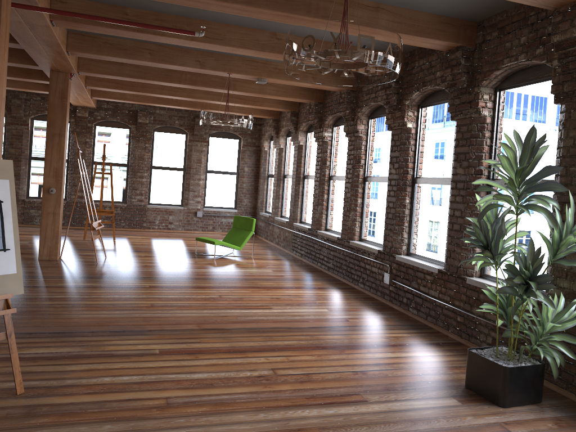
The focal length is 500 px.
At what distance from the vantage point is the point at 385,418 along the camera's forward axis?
337cm

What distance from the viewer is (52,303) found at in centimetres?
561

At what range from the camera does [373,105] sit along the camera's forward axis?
7.68 metres

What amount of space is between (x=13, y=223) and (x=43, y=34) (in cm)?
328

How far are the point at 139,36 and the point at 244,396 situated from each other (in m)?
4.24

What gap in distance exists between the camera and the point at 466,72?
5294 mm

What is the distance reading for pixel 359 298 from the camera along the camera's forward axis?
7.00m

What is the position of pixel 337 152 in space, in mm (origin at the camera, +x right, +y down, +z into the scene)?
(924, -758, 9251)

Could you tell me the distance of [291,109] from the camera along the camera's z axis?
10.8 m

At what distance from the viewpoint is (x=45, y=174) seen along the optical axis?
319 inches

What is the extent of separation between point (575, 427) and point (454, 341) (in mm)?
1843

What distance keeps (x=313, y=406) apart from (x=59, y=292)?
4.01 metres

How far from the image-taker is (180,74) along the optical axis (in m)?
8.67

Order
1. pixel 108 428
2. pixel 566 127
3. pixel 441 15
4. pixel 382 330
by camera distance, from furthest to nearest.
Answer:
pixel 382 330, pixel 441 15, pixel 566 127, pixel 108 428

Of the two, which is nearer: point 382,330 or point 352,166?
point 382,330

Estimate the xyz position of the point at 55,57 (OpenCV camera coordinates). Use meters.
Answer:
(-3.28, -1.92, 7.04)

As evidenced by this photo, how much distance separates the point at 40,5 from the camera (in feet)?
16.0

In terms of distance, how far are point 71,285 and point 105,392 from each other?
3451mm

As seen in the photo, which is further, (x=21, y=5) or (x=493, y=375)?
(x=21, y=5)

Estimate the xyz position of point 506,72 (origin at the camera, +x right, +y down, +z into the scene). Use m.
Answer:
(2.20, -1.21, 5.01)

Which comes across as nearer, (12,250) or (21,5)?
(12,250)

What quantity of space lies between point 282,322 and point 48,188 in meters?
4.88

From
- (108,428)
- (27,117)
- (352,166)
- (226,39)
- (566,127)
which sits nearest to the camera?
(108,428)
